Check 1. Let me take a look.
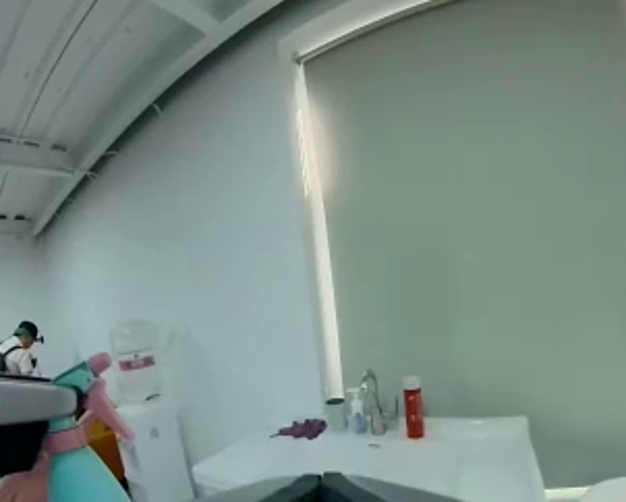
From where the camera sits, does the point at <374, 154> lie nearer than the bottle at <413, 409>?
no

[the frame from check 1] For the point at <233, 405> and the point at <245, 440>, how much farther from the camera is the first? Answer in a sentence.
My estimate is 0.39m.

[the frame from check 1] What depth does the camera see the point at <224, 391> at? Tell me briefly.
1.48m.

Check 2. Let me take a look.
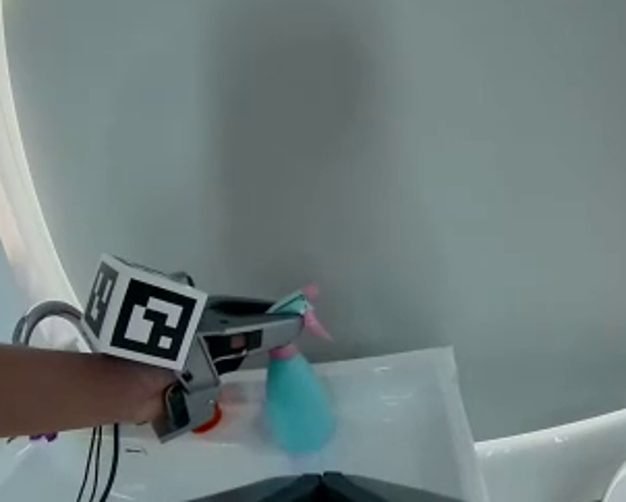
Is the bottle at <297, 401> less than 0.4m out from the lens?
yes

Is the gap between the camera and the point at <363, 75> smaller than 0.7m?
yes

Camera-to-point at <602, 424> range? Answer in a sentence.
The camera is 0.52m from the point at <602, 424>.

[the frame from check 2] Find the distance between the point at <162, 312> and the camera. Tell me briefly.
Approximately 0.22m.

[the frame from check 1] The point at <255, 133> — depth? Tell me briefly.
1.51m.

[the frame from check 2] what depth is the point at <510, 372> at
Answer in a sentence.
That's 0.56m.

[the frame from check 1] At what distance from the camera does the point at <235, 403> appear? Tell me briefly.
Somewhere near 1.44m.

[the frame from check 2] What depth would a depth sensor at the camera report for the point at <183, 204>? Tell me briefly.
Roughly 0.57m.

